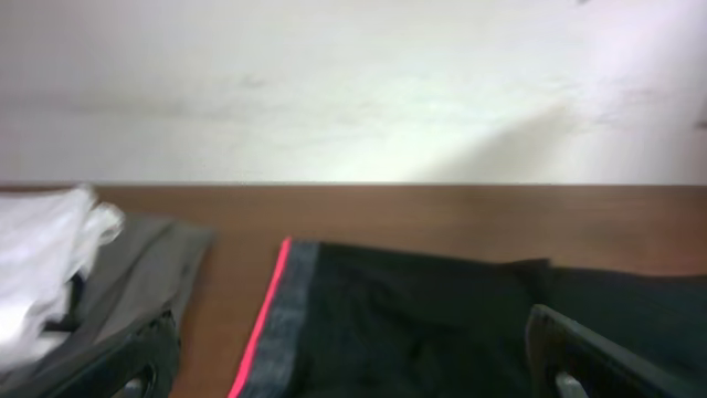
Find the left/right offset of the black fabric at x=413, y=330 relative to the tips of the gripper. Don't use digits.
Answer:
right six centimetres
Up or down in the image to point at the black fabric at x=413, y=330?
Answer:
down
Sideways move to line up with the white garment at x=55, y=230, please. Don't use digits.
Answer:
left twenty-five centimetres
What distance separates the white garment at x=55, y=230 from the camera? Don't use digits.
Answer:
thirty centimetres
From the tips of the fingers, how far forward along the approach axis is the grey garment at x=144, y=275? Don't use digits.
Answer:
nineteen centimetres
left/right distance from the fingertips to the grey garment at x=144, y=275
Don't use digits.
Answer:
left nineteen centimetres
